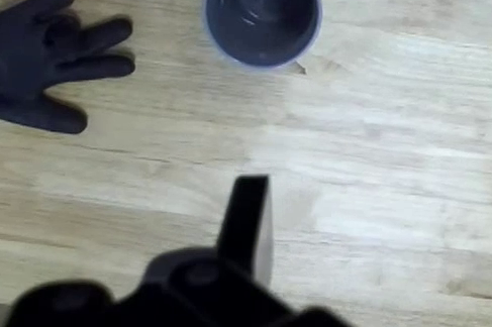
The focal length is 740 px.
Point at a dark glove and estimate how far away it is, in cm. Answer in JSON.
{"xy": [28, 49], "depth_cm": 62.6}
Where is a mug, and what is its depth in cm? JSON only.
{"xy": [262, 7], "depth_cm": 62.0}
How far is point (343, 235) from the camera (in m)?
0.712
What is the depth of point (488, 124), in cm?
68.0
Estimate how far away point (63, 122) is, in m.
0.650
